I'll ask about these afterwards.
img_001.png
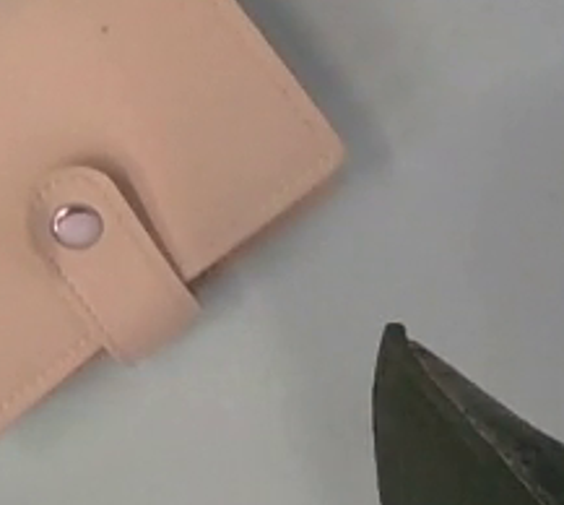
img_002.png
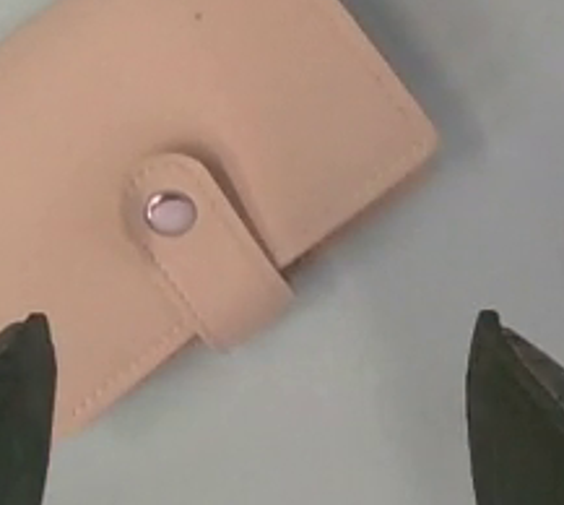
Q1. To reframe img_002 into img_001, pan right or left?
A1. right

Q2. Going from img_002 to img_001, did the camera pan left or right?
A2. right

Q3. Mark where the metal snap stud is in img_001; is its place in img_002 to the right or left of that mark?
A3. right

